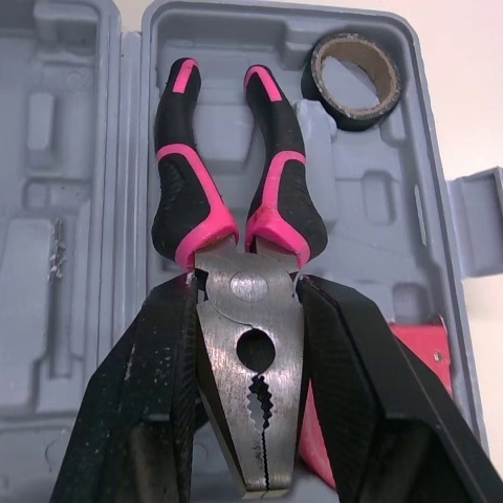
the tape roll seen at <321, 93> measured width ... 4 cm
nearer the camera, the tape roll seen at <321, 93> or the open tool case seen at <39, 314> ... the open tool case
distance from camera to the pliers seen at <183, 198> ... 11 cm
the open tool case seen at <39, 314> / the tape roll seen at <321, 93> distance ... 14 cm
